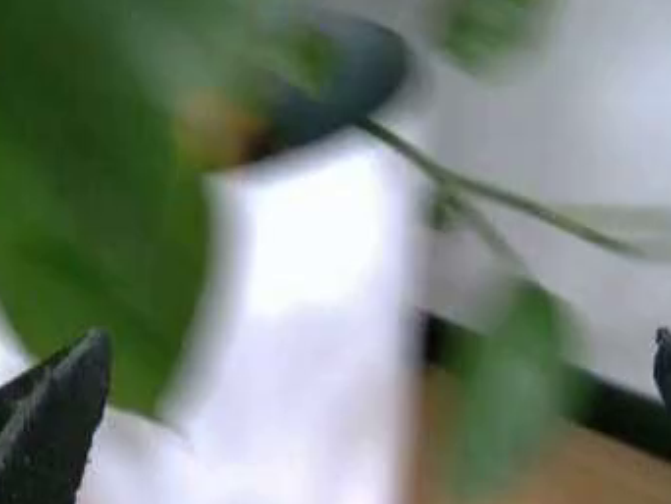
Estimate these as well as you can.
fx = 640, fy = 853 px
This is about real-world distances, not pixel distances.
The direct distance between the point at (120,34) and the point at (605,312) works out to 70.8 centimeters.
From the viewpoint, the point at (632,195) is farther than the point at (22,453) by approximately 64.0 centimeters.
The depth of the point at (605,312) is 78.0 centimeters.
The estimated depth of the point at (254,48) from the camera is 19.1 centimeters.
Along the camera's viewing axis, the point at (356,418) is 49.0 centimeters out.
The estimated depth of the point at (120,34) from the camera is 20.5 centimeters.
The camera sees the point at (389,281) at a depth of 47.4 centimeters.
A straight line from the point at (22,453) to the point at (632,195) would be 74.6 centimeters long.
